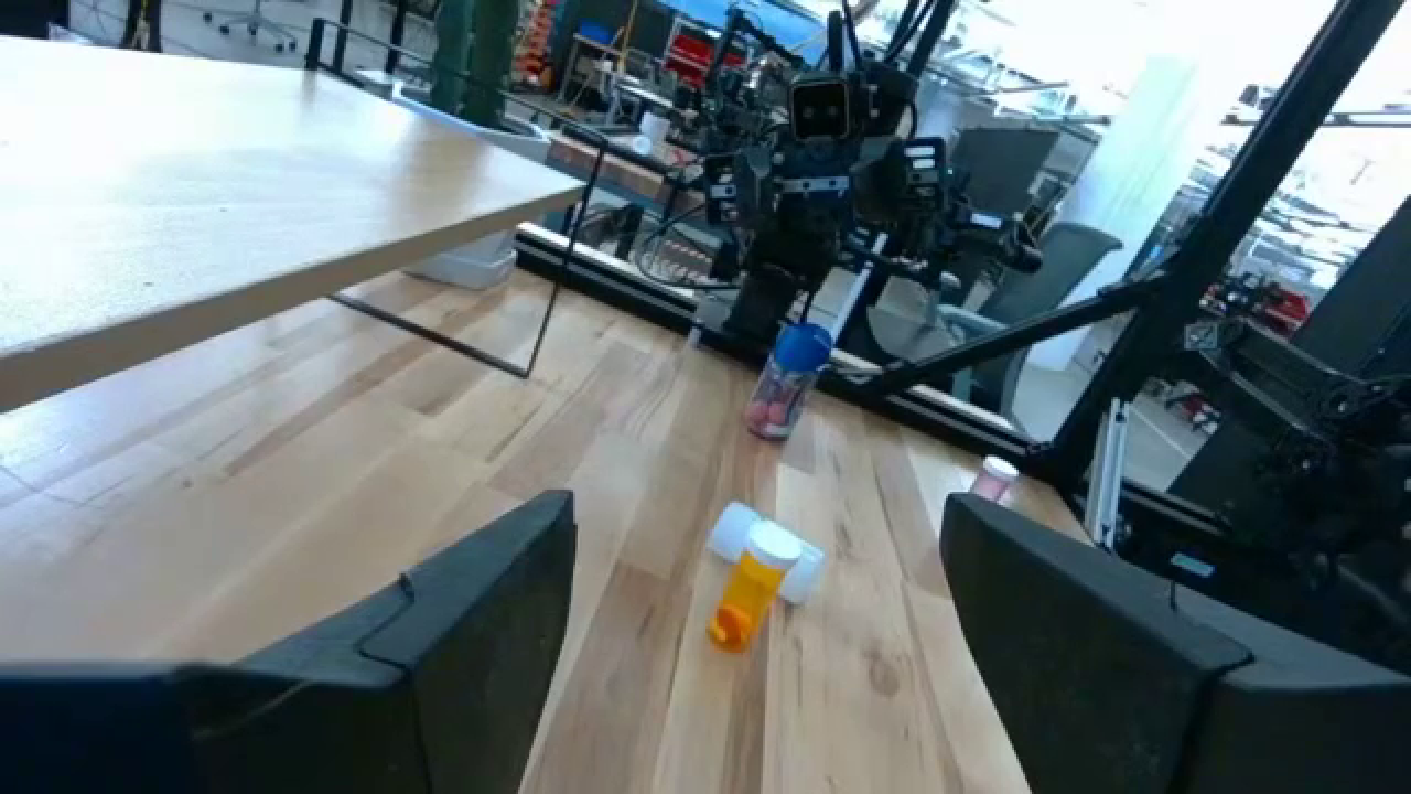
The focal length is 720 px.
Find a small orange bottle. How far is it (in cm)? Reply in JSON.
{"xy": [772, 552], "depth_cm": 32.8}
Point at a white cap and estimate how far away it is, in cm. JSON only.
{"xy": [997, 466], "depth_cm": 55.6}
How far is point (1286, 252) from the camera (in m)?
3.462
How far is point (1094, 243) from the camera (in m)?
2.030
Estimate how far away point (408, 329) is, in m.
0.519
